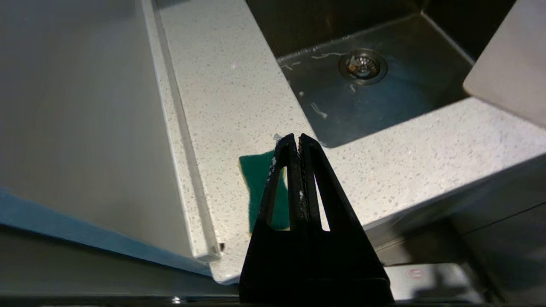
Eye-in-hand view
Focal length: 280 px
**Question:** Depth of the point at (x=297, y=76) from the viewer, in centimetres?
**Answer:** 70.2cm

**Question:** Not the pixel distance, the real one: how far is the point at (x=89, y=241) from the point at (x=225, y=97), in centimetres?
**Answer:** 29.2cm

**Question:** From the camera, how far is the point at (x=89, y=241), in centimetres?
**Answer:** 14.7cm

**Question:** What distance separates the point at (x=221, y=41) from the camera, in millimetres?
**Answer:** 463mm

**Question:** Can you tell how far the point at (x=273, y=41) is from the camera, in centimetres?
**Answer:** 68.1cm

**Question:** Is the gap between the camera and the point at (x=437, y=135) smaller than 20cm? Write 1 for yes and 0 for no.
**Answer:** 0

